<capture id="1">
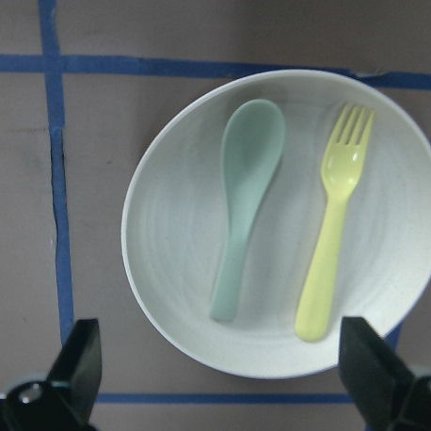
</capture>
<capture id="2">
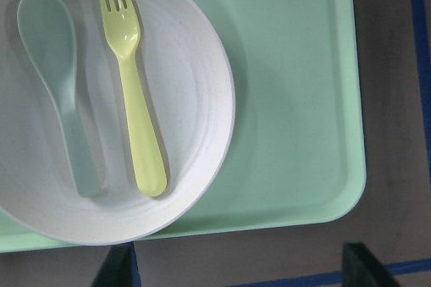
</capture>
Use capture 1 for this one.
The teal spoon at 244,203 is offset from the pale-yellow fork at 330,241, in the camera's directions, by 2.2 in left, 1.0 in up and 0.0 in back.
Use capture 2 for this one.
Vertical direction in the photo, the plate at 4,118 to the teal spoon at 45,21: up.
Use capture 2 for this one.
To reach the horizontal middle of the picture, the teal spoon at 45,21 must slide right.
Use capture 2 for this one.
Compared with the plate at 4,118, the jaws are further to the right in the image.
